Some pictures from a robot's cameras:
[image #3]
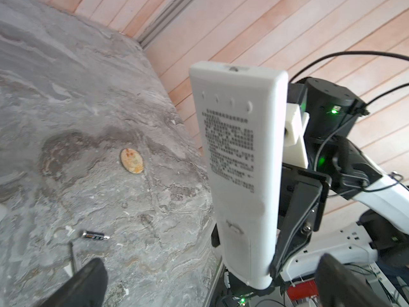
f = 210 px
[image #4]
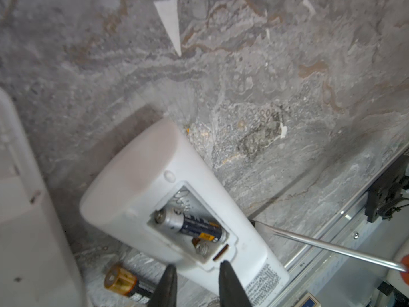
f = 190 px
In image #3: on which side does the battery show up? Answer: left
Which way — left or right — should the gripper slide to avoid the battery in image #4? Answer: right
